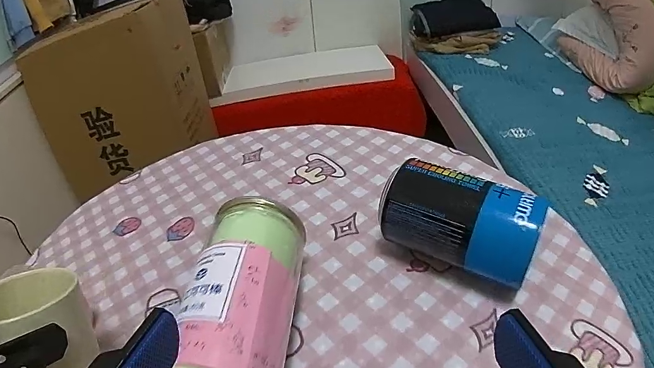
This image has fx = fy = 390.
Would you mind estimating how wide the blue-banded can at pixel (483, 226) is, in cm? 6.0
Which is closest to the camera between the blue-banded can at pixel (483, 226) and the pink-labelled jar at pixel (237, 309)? pink-labelled jar
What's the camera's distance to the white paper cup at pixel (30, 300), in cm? 17.7
